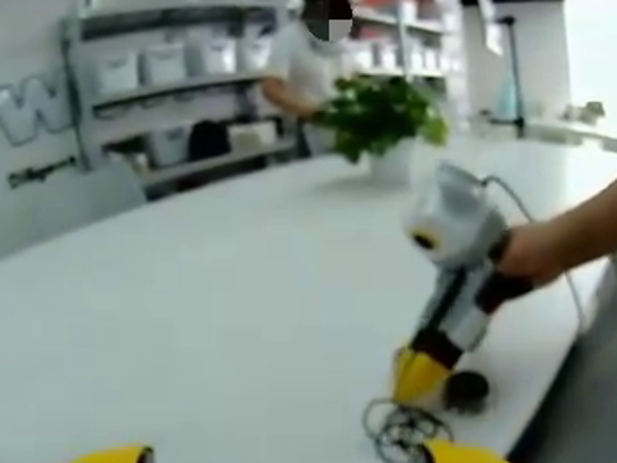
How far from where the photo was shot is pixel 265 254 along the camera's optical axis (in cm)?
65.2

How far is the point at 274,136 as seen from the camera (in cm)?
291.1

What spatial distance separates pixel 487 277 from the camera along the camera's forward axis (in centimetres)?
26.9

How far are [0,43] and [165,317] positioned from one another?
268.9 cm

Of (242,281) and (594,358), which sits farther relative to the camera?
(242,281)

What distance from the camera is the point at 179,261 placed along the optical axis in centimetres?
67.0

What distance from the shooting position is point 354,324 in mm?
424

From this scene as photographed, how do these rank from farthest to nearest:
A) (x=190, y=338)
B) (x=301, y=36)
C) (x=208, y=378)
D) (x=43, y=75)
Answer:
(x=43, y=75), (x=301, y=36), (x=190, y=338), (x=208, y=378)

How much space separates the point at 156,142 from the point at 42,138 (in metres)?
0.84

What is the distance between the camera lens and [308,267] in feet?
1.92

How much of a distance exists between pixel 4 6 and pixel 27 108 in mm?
860

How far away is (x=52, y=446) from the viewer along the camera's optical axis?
26.0 cm

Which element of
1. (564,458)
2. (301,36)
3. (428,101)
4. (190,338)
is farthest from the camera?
(301,36)

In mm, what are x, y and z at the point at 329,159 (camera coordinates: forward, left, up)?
(1499, -87, 285)

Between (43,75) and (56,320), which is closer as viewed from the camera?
(56,320)

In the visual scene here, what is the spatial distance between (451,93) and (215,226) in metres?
4.23

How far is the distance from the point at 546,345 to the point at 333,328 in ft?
0.80

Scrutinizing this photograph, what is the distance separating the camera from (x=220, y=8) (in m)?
2.21

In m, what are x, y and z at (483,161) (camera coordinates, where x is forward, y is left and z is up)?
(1.252, -0.629, 0.260)

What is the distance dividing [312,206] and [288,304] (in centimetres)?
44.2

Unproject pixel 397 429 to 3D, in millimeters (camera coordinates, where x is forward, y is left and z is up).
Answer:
(271, -75, -157)

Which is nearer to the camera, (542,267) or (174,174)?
(542,267)

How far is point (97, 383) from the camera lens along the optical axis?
352mm
